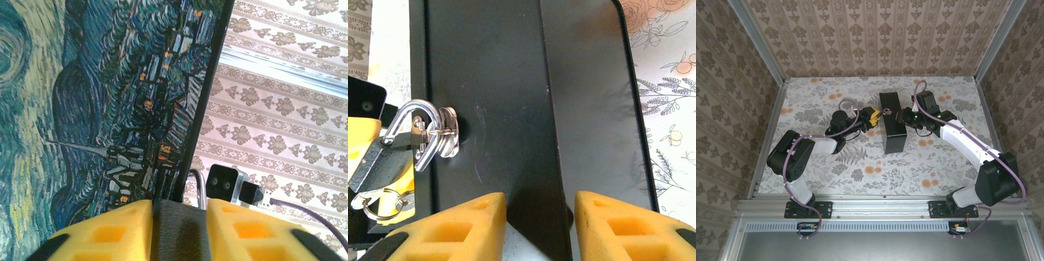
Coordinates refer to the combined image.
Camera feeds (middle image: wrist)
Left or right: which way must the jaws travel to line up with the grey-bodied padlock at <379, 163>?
left

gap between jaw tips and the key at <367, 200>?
approximately 5.3 inches

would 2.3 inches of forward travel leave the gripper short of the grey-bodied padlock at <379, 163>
nope

